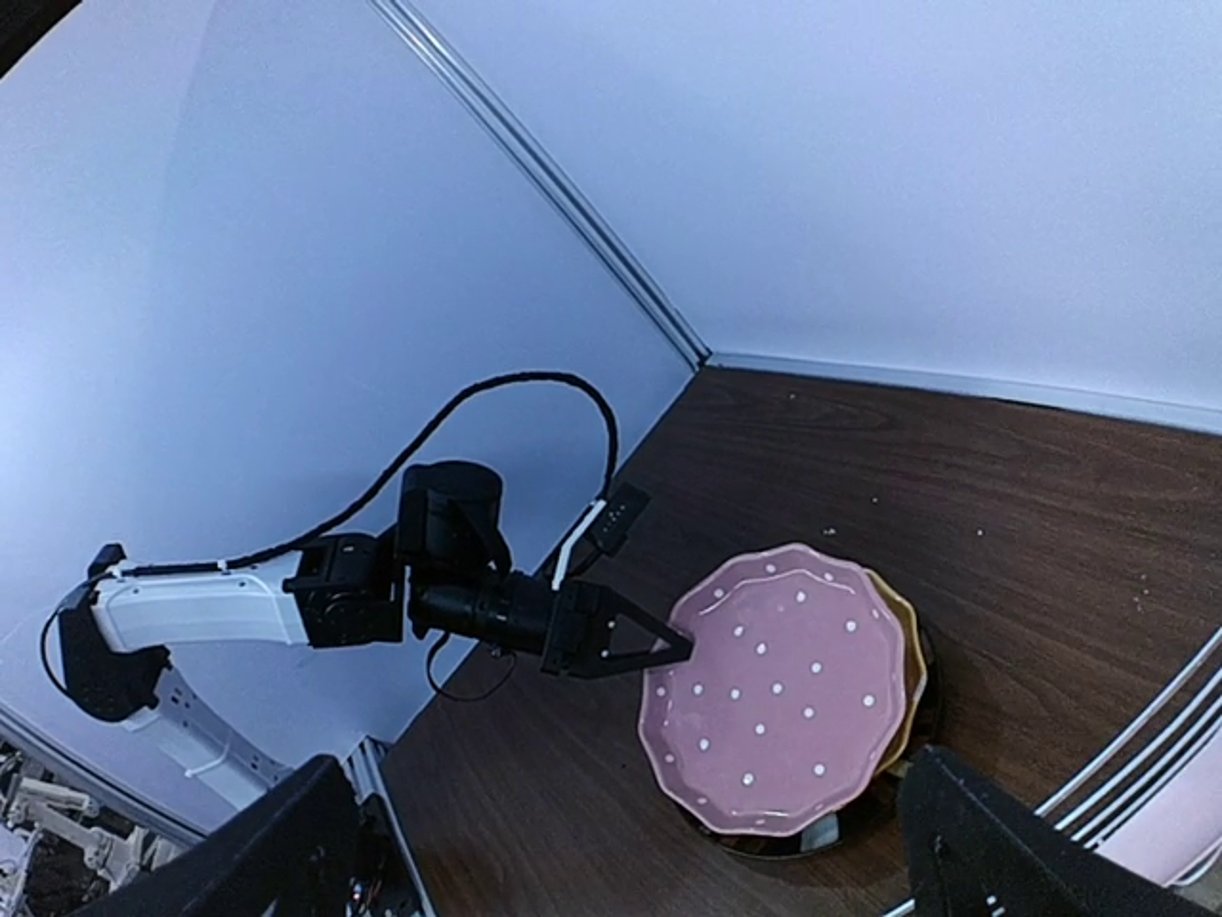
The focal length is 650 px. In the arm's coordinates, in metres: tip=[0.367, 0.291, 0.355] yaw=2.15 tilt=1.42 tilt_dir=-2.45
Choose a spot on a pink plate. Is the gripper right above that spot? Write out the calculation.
Pink plate: pixel (770, 730)
Where the gripper would land: below the picture
Gap right in the picture: about -0.086 m
Gap up in the picture: about 0.174 m
Picture right, in the arm's axes = (cos(yaw), sin(yaw)) = (cos(2.15), sin(2.15)) = (-0.547, 0.837)
Picture up, in the arm's axes = (-sin(yaw), cos(yaw)) = (-0.837, -0.547)
Move = gap right * picture right + gap up * picture up = -0.086 * (-0.547, 0.837) + 0.174 * (-0.837, -0.547) = (-0.099, -0.167) m
Goal = tip + move = (0.367, 0.291) + (-0.099, -0.167) = (0.268, 0.124) m
Distance to move = sqrt((-0.099)^2 + (-0.167)^2) = 0.194 m
Lined up (within 0.02 m)? 0.194 >= 0.02, so no
